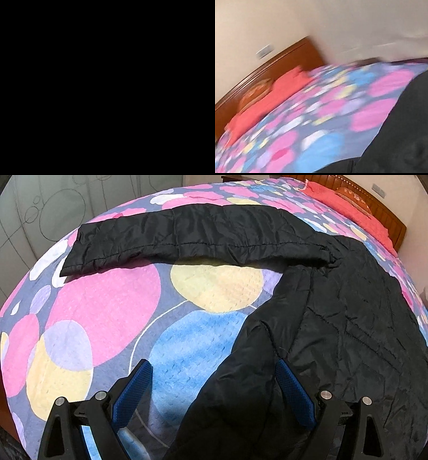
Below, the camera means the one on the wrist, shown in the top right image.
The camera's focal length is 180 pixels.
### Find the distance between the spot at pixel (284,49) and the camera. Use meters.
1.862 meters.

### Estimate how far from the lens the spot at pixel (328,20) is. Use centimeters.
89.1 centimeters or so.

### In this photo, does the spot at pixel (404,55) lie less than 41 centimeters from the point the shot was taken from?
nope

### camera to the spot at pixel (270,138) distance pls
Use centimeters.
Somewhere near 75.6 centimeters.

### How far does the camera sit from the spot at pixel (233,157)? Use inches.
The spot at pixel (233,157) sits about 36.3 inches away.

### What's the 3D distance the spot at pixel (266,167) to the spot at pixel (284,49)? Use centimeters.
About 151.1 centimeters, straight-line.

